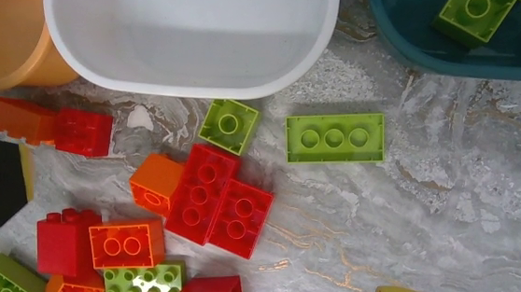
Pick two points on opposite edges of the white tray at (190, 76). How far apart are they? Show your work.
Real size ≈ 16.0 cm
Opposite edges: (47, 22), (335, 22)
Apparent size = 335 − 47 = 288 px
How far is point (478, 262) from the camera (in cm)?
24.2
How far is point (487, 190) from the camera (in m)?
0.237
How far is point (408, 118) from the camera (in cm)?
24.2
